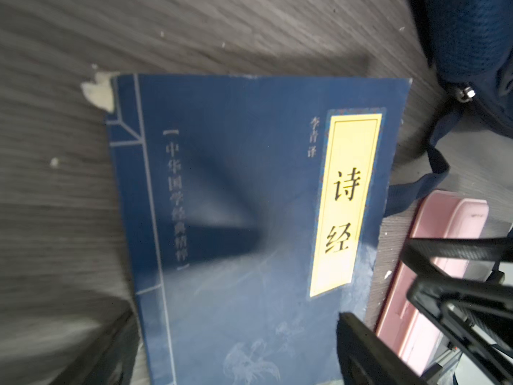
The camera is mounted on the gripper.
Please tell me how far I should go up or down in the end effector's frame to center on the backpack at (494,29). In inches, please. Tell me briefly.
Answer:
Go 4.0 inches up.
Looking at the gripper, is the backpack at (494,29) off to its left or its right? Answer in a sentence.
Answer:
To center on the backpack, the arm must translate right.
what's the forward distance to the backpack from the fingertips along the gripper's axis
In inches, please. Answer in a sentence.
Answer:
Only counting the approach direction, the backpack is forward of the fingertip plane by 2.8 inches.
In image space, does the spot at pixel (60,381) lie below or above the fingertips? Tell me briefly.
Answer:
In the image, the spot at pixel (60,381) is below the fingertips.
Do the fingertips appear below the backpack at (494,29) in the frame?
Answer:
Yes.
